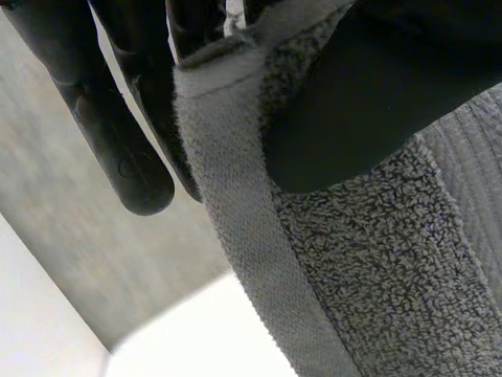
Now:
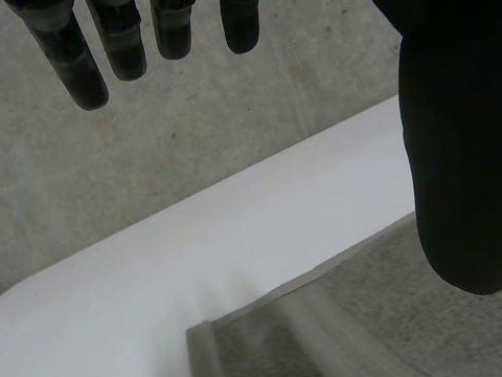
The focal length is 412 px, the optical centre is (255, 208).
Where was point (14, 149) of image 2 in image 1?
[119, 223]
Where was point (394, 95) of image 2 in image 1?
hidden
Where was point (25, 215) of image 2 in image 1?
[130, 277]
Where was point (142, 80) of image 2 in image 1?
hidden
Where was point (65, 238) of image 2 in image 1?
[163, 294]
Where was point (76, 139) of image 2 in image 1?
[168, 209]
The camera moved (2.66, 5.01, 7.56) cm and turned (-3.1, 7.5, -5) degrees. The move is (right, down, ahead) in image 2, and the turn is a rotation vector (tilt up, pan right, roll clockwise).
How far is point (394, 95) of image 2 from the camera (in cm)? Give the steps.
Same point in image 1: hidden, so can't triangulate
Depth by eye ~ 74.4 cm
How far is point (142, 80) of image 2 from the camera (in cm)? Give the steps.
Same point in image 1: hidden, so can't triangulate
Depth by eye ~ 61.4 cm
